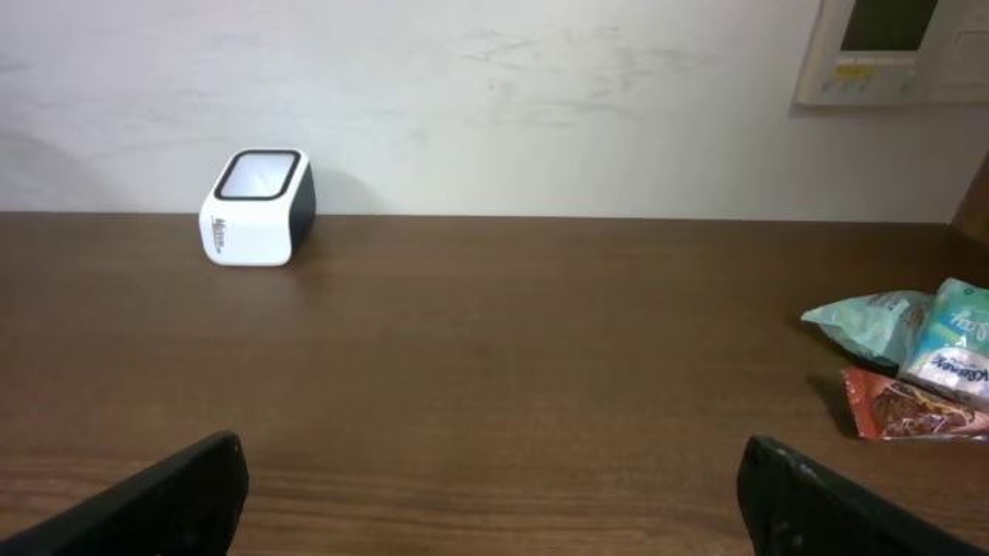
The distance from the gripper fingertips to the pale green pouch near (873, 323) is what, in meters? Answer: around 0.40m
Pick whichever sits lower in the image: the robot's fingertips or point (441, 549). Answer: point (441, 549)
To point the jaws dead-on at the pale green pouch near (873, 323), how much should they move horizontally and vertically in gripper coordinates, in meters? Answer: right 0.29m / down 0.12m
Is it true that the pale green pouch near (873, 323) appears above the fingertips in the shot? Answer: yes
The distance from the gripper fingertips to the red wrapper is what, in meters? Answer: around 0.34m
